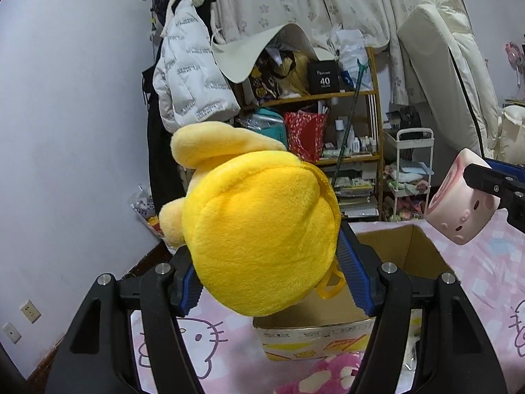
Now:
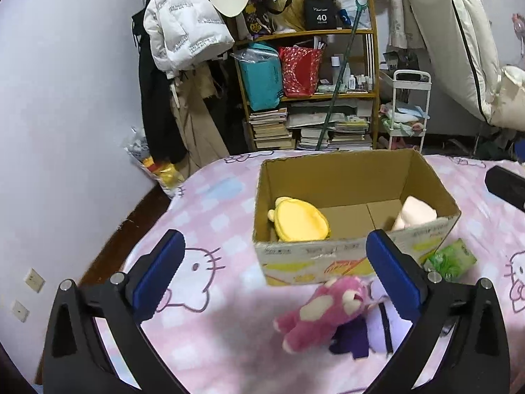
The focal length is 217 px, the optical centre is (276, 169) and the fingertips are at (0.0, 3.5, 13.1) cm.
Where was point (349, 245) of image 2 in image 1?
[345, 328]
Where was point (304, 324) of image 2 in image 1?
out of view
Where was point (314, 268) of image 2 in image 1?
[313, 347]
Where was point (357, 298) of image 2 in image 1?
[354, 373]
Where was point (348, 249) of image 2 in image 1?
[345, 332]
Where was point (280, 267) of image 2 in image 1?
[280, 347]
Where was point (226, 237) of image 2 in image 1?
[229, 313]
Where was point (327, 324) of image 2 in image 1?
out of view
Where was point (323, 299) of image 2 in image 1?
[321, 374]
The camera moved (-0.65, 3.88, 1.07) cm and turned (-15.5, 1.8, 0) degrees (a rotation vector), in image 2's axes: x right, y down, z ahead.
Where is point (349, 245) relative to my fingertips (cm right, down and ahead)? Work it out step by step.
In image 1: (345, 328)
Lens distortion: too large to triangulate
Depth ≈ 19.5 cm
Right of the camera ≈ 7.2 cm
Down from the camera ≈ 7.5 cm
Offset = (right, down, depth) - fingertips = (7.2, 7.5, 19.5) - (0.0, 3.5, 13.1) = (7.2, 4.0, 6.4) cm
Between the fingers? no
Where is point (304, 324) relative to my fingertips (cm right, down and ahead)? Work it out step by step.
In image 1: out of view, so can't triangulate
Depth ≈ 19.0 cm
Right of the camera ≈ 3.1 cm
Down from the camera ≈ 16.9 cm
Offset = (right, down, depth) - fingertips = (3.1, 16.9, 19.0) - (0.0, 3.5, 13.1) = (3.1, 13.4, 5.9) cm
Between the fingers? no
